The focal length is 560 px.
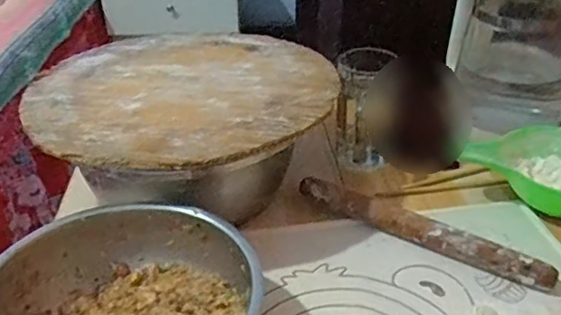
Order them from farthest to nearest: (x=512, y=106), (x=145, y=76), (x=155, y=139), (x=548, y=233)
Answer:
(x=512, y=106)
(x=145, y=76)
(x=548, y=233)
(x=155, y=139)

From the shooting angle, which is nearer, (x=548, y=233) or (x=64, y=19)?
(x=548, y=233)

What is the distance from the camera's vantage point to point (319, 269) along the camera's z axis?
58.2 centimetres

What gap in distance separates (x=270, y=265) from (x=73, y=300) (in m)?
0.192

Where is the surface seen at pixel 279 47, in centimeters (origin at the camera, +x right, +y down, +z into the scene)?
(-0.2, -15.0, 77.2)

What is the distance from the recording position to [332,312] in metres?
0.534

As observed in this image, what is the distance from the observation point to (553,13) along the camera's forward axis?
2.238 ft

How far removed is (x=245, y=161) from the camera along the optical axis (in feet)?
1.775

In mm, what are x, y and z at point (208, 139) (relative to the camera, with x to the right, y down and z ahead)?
(-71, -17, 554)

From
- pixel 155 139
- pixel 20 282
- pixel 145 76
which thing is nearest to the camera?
pixel 20 282

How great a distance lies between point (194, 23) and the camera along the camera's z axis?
184.8 centimetres

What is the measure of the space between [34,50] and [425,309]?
3.758 feet

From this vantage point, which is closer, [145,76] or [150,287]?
[150,287]

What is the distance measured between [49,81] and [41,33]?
83.2cm

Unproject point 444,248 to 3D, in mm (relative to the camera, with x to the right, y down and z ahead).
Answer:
(170, 94, 585)

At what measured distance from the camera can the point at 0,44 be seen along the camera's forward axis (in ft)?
4.142

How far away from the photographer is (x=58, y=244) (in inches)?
20.63

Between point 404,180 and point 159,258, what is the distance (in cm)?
32.0

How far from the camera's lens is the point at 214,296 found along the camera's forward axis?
0.518 metres

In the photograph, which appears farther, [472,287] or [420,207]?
[420,207]

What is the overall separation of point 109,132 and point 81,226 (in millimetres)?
98

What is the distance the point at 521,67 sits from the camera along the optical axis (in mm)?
805

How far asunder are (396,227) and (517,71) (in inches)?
13.95
